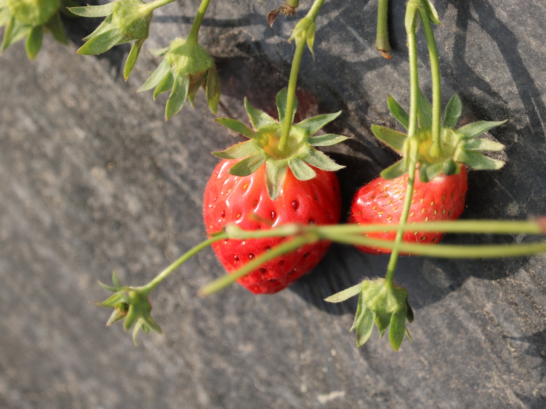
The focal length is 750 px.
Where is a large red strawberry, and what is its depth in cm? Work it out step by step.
Pixel: (273, 194)
Edges: (254, 292), (285, 89)
Span in the image = sqrt((285 - 254)^2 + (292 - 89)^2) = 205 px
Physical span ≈ 4.8 cm
Depth = focal length * physical span / span in the image = 750 * 4.8 / 205 = 17.6 cm
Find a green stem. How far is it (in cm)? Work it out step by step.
Pixel: (434, 82)
Edges: (424, 8), (439, 156)
Span in the image = sqrt((439 - 424)^2 + (156 - 8)^2) = 149 px
Physical span ≈ 3.1 cm
Depth = focal length * physical span / span in the image = 750 * 3.1 / 149 = 15.6 cm
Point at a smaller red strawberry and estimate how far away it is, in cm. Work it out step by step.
Pixel: (420, 210)
Edges: (348, 220), (465, 194)
Span in the image = sqrt((465 - 348)^2 + (220 - 194)^2) = 120 px
Physical span ≈ 2.7 cm
Depth = focal length * physical span / span in the image = 750 * 2.7 / 120 = 16.9 cm
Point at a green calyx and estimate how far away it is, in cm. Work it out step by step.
Pixel: (270, 149)
Edges: (212, 153), (347, 138)
Span in the image = sqrt((347 - 212)^2 + (153 - 138)^2) = 136 px
Physical span ≈ 3.1 cm
Depth = focal length * physical span / span in the image = 750 * 3.1 / 136 = 17.1 cm
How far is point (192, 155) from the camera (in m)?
0.21
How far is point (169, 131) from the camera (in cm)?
21.5
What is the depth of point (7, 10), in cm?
17.2
